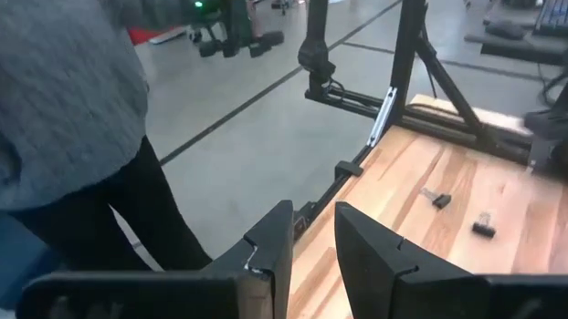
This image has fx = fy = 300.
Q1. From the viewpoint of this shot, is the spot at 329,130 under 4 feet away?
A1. No.

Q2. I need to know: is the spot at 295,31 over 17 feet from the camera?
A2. No.

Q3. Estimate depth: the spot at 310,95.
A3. 3.0 feet.

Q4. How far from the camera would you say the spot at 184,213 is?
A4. 5.6 feet.

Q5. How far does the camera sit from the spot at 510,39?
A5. 3.1 feet.

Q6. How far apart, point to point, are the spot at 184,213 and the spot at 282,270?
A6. 5.7 feet.

